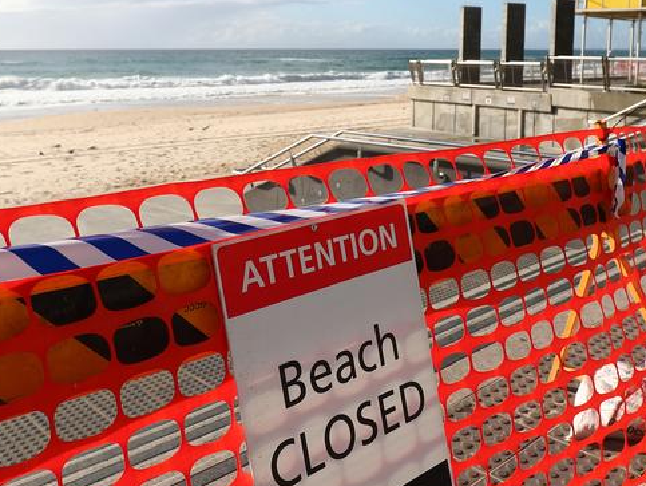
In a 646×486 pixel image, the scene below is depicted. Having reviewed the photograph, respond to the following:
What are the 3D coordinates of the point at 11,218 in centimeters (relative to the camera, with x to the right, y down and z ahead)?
(-83, -6, 203)

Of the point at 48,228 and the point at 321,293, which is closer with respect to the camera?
the point at 321,293

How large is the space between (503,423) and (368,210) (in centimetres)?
189

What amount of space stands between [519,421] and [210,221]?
7.07 ft

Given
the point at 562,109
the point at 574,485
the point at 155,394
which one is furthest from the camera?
the point at 562,109

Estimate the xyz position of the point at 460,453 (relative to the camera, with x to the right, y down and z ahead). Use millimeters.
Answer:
(604, 921, 3265)

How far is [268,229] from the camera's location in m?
1.81

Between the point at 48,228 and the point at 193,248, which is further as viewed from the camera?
the point at 48,228

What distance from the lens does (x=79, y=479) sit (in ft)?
10.9

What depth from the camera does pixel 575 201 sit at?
117 inches

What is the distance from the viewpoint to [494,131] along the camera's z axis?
20195mm

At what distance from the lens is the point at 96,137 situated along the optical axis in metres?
28.7

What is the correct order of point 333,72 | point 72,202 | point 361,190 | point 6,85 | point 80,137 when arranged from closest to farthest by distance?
point 72,202
point 361,190
point 80,137
point 6,85
point 333,72

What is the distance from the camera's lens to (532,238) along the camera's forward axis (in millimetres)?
2785

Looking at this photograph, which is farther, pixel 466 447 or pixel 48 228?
pixel 48 228

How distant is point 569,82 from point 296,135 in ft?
37.2

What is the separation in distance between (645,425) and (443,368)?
1.20 m

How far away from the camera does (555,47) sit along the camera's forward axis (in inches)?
825

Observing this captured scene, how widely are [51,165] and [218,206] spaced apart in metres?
11.2

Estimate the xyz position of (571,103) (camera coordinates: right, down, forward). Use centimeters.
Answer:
(594, -332, 1805)

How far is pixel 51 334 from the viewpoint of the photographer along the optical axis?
1534 mm

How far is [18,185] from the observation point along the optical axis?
18122mm

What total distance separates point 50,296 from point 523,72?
20392 millimetres
